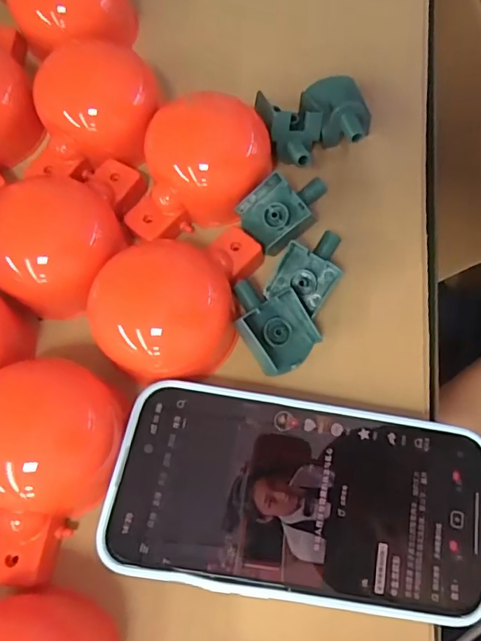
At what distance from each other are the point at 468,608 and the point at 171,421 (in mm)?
136

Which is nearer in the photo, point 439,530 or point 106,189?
point 439,530

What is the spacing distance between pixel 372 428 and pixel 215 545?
0.252 feet

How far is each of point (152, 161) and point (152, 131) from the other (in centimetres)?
1.6

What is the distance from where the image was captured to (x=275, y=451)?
210 millimetres

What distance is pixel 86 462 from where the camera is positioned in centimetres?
21.1

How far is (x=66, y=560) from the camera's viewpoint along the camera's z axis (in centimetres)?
21.3

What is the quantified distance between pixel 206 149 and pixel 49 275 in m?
0.093

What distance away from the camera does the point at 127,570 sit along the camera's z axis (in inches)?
7.72

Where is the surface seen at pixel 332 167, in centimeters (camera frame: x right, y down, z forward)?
(5.2, -8.2, 27.6)

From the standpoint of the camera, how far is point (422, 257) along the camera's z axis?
255mm

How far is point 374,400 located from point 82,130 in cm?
19.3

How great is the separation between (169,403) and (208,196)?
101 millimetres

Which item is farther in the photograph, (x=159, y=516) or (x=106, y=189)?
(x=106, y=189)

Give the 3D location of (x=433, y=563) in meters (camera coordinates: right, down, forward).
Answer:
(0.075, 0.094, 0.189)

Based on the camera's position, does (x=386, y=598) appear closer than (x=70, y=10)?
Yes

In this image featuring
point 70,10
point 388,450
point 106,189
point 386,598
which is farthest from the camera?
point 70,10

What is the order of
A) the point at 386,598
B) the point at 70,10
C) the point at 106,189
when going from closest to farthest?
the point at 386,598 → the point at 106,189 → the point at 70,10

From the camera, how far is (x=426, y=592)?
18.5 centimetres

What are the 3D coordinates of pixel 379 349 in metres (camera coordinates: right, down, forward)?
(0.067, 0.015, 0.236)

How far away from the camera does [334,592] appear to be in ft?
0.614

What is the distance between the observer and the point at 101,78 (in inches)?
10.64

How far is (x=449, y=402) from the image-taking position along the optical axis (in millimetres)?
349
